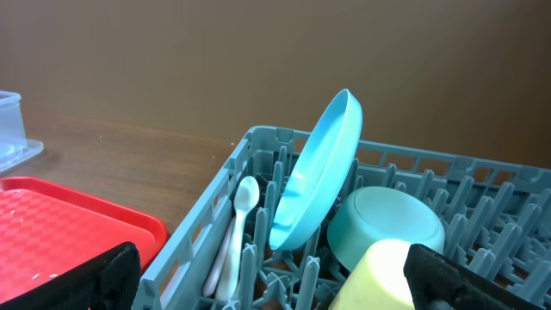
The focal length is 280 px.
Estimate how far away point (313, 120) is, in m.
0.60
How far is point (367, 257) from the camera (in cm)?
20.0
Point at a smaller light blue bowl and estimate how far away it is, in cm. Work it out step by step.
Pixel: (381, 213)
Edge pixels: (327, 235), (434, 213)
Apparent span = √((434 − 327)² + (235 − 213)²) = 109 px
Physical span ≈ 11.2 cm
Depth = focal length × physical span ÷ apparent span = 280 × 11.2 ÷ 109 = 28.8 cm
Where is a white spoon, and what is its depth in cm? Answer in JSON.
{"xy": [247, 194], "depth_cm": 36.0}
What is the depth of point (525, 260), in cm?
36.3
